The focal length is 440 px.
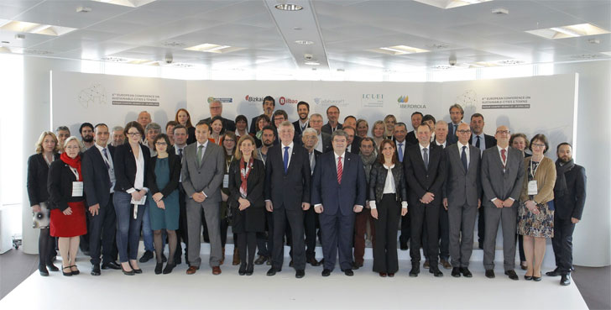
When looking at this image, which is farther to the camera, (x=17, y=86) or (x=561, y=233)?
(x=17, y=86)

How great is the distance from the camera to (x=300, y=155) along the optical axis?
5.12 m

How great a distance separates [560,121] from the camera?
262 inches

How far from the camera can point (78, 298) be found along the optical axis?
457 centimetres

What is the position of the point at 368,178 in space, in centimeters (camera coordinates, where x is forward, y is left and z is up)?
(534, -76, -28)

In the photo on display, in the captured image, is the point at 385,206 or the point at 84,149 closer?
the point at 385,206

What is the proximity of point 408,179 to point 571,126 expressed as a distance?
316cm

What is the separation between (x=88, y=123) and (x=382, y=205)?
4.86m

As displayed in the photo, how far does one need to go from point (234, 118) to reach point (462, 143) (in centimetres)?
402

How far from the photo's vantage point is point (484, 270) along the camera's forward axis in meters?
5.62

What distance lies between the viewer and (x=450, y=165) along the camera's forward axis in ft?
17.3

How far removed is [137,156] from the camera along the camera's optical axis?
520 cm

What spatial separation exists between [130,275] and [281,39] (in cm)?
378

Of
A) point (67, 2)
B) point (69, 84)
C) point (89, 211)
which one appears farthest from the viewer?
point (69, 84)

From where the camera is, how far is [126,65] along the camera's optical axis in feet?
31.6

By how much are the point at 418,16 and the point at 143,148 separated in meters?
3.58

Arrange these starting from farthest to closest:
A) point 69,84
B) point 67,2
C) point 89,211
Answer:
1. point 69,84
2. point 89,211
3. point 67,2

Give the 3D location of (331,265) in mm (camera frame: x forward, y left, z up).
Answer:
(5340, -320, -1341)

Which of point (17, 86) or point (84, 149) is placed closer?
point (84, 149)

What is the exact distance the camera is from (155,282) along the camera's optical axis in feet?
16.5

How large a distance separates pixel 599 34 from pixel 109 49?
23.4ft

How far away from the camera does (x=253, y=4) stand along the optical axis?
471 cm

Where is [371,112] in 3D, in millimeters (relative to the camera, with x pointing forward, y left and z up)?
(7668, -1145, 744)
